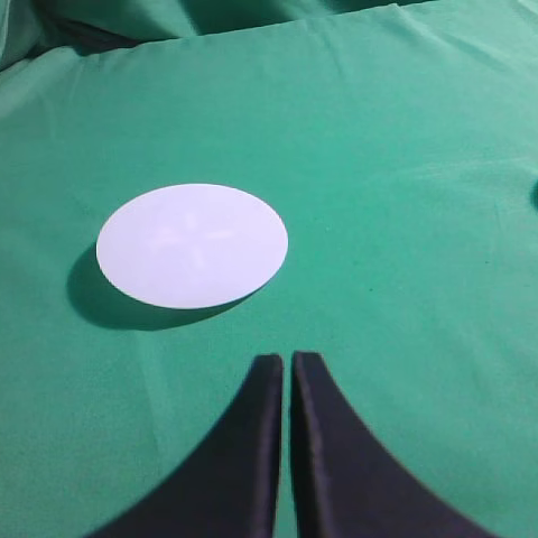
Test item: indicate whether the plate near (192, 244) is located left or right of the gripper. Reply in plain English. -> Left!
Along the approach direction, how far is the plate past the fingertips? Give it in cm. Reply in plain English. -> It's 22.0 cm.
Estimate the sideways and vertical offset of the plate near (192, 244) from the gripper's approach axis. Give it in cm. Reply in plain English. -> The gripper should go 5.8 cm left and 4.7 cm down.
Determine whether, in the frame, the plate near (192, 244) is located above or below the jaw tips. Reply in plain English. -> In the frame, the plate near (192, 244) is above the jaw tips.
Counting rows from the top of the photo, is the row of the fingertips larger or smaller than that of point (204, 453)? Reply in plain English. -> The row number is smaller for the fingertips.
